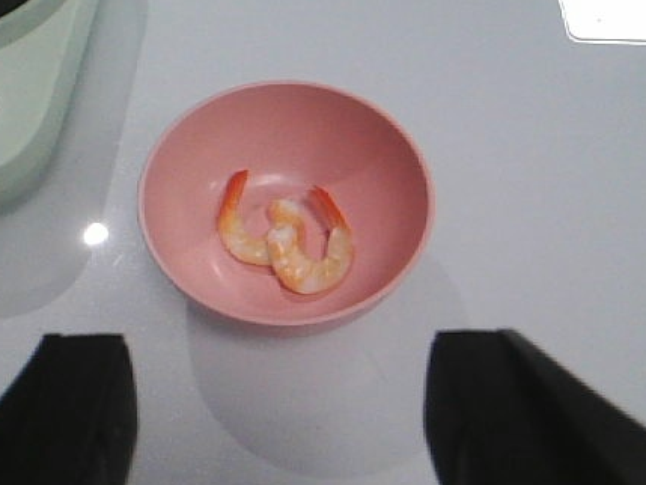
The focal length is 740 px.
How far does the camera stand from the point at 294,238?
1.211 feet

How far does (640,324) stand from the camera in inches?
15.01

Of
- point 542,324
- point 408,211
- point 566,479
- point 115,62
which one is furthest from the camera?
point 115,62

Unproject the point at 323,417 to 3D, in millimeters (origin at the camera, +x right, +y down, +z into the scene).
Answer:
(0, 80, 349)

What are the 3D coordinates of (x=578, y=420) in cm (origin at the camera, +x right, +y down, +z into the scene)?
(2.9, 2.0, 8.9)

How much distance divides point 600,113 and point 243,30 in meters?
0.224

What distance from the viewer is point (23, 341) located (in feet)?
1.172

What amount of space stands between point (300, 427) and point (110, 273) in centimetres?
12.5

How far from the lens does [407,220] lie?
35.2 centimetres

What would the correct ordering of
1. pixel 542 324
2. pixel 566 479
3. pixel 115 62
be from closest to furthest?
pixel 566 479 < pixel 542 324 < pixel 115 62

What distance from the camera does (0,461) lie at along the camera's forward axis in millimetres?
84

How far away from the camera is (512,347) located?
10.8 cm

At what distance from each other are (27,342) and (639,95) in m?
0.373

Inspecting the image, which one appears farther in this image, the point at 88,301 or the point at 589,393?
the point at 88,301

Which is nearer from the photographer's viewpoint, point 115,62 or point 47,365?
point 47,365

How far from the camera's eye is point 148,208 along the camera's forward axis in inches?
13.08

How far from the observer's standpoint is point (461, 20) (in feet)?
1.592

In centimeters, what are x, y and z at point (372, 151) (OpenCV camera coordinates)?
(2.5, -4.6, 37.7)

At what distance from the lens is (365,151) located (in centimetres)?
37.9

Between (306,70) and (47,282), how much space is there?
0.662 ft

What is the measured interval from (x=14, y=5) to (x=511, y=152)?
0.287 metres

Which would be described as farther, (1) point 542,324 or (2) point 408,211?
(1) point 542,324

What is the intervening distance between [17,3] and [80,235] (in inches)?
5.09
